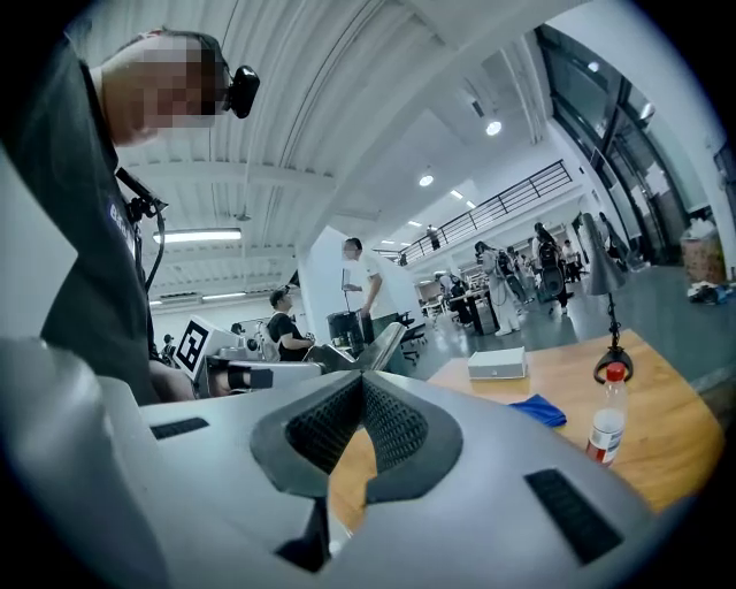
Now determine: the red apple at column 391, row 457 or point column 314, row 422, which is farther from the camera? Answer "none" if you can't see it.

none

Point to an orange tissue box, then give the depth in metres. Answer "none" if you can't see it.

none

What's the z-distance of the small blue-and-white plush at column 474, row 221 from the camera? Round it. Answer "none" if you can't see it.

none

